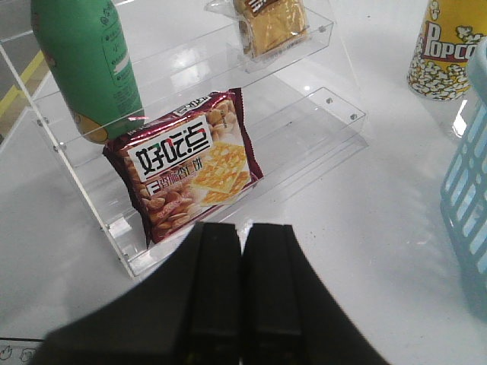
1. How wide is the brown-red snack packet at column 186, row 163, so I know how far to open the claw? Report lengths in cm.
13.6
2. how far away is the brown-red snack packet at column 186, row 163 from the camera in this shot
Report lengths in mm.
360
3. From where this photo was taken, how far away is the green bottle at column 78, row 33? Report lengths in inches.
11.1
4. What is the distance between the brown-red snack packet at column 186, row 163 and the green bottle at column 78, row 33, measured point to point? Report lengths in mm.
143
